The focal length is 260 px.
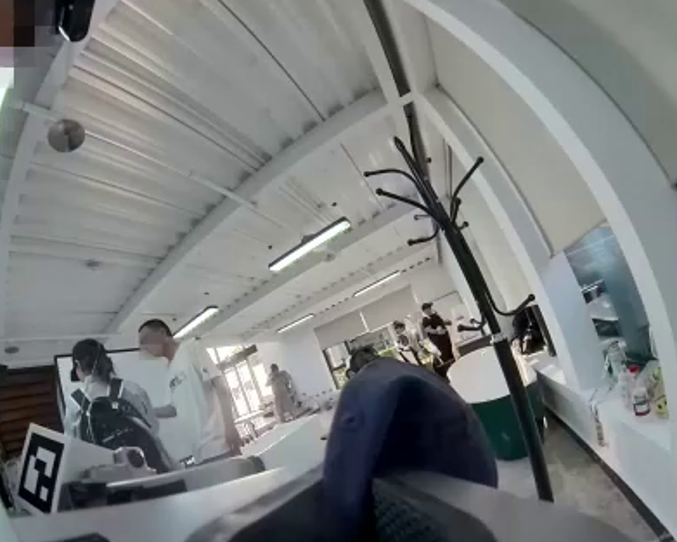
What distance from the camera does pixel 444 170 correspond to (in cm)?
283.1

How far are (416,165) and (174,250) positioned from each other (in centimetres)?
278.8

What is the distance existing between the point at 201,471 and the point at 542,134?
140.3 cm

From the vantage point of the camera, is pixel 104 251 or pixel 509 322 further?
pixel 509 322

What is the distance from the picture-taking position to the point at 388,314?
4236 mm

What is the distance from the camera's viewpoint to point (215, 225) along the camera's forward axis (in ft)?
8.171

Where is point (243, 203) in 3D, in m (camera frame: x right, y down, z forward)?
(-0.846, -0.625, 2.332)

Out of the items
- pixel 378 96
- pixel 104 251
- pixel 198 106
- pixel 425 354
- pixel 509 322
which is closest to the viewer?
pixel 198 106

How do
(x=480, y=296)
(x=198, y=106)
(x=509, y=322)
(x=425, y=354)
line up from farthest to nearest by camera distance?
(x=425, y=354), (x=509, y=322), (x=198, y=106), (x=480, y=296)

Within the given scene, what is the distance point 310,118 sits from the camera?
2.090 meters

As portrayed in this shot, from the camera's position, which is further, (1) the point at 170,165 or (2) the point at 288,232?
(2) the point at 288,232

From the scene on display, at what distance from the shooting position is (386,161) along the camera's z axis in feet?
9.577

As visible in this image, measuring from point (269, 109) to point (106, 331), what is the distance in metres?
4.027

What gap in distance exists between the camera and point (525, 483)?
100.1cm

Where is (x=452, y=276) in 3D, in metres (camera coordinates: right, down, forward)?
(1.789, 0.035, 3.959)

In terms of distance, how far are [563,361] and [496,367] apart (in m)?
0.797

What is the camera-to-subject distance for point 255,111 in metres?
1.833

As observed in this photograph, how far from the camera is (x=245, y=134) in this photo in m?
1.970

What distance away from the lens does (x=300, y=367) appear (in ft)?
14.771

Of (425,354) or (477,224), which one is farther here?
(425,354)

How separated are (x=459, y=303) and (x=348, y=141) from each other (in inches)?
113.57

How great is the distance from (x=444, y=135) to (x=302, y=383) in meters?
4.251

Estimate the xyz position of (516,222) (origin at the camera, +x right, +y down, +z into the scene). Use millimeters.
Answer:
(1014, -320, 1368)
